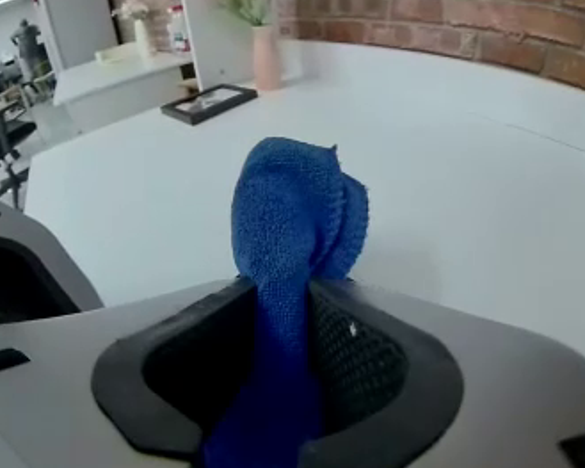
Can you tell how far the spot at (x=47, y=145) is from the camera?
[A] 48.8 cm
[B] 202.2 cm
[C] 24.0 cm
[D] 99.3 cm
[B] 202.2 cm

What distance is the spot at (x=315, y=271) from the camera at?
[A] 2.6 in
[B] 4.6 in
[B] 4.6 in

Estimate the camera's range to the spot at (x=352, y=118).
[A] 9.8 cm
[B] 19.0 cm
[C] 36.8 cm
[C] 36.8 cm

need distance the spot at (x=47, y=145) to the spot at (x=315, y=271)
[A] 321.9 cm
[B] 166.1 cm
[A] 321.9 cm

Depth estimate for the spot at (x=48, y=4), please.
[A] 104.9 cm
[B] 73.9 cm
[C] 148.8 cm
[A] 104.9 cm

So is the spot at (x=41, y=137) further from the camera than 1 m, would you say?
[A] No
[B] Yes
[B] Yes

